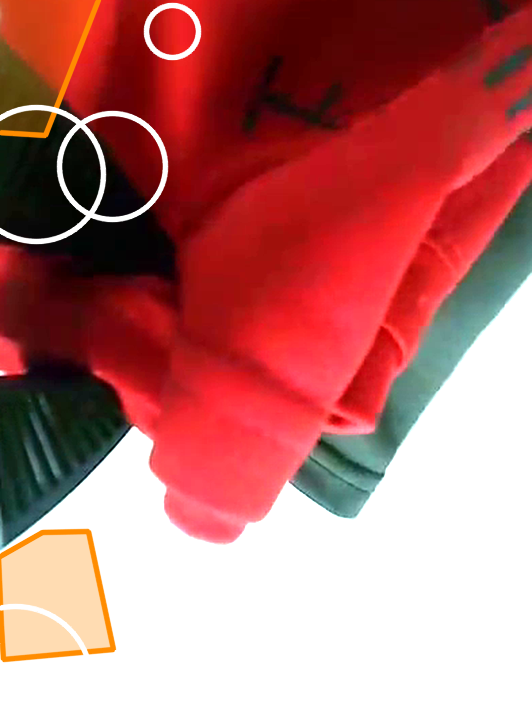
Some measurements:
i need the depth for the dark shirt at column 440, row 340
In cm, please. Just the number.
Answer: 17.9
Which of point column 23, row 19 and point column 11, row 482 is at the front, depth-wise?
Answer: point column 11, row 482
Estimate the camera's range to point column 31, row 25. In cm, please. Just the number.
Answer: 12.3
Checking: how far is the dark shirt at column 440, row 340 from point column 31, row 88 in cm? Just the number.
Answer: 13.0
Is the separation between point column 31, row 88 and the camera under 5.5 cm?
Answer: Nope.
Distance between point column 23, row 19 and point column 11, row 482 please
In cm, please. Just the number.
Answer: 9.5
